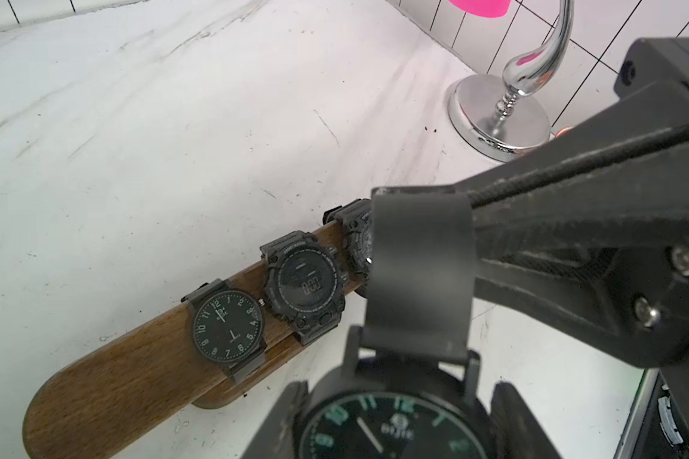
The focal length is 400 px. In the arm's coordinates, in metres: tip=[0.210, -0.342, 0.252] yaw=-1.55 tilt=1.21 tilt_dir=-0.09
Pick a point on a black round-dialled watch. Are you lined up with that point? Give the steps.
Black round-dialled watch: at (396, 458)
Spot straight below the gripper: (389, 399)
Error right in the image ≈ -0.003 m
Error up in the image ≈ -0.013 m
Image right, in the arm's axes = (cos(yaw), sin(yaw)) = (cos(-1.55), sin(-1.55)) = (0.021, -1.000)
Image up, in the arm's axes = (-sin(yaw), cos(yaw)) = (1.000, 0.021)
Move = error right × image right + error up × image up = -0.003 × (0.021, -1.000) + (-0.013) × (1.000, 0.021) = (-0.013, 0.003) m
Target = tip + move = (0.210, -0.342) + (-0.013, 0.003) = (0.197, -0.339) m
Length of the move = √((-0.013)² + 0.003²) = 0.013 m
Lined up (within 0.02 m)? 0.013 < 0.02, so yes
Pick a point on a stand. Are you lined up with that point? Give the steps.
Stand: at (110, 390)
Spot straight below the gripper: (389, 399)
Error right in the image ≈ -0.104 m
Error up in the image ≈ 0.033 m
Image right, in the arm's axes = (cos(yaw), sin(yaw)) = (cos(-1.55), sin(-1.55)) = (0.021, -1.000)
Image up, in the arm's axes = (-sin(yaw), cos(yaw)) = (1.000, 0.021)
Move = error right × image right + error up × image up = -0.104 × (0.021, -1.000) + 0.033 × (1.000, 0.021) = (0.031, 0.105) m
Target = tip + move = (0.210, -0.342) + (0.031, 0.105) = (0.241, -0.237) m
Length of the move = √(0.031² + 0.105²) = 0.109 m
Lined up (within 0.02 m)? 0.109 ≥ 0.02, so no
